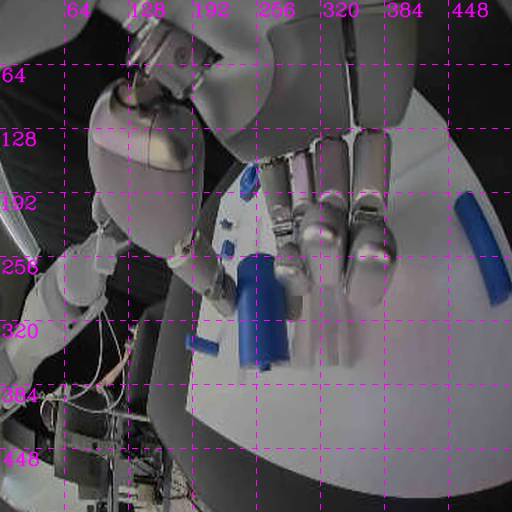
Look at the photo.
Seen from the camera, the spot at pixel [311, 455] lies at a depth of 0.097 metres.
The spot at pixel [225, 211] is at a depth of 0.408 metres.
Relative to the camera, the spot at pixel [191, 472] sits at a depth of 0.192 metres.
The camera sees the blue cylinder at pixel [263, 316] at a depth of 0.112 metres.
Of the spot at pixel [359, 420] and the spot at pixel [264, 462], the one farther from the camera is the spot at pixel [264, 462].
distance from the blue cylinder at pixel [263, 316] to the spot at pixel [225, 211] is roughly 0.323 metres
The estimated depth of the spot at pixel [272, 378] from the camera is 0.149 metres.
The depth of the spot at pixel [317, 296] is 0.144 metres.
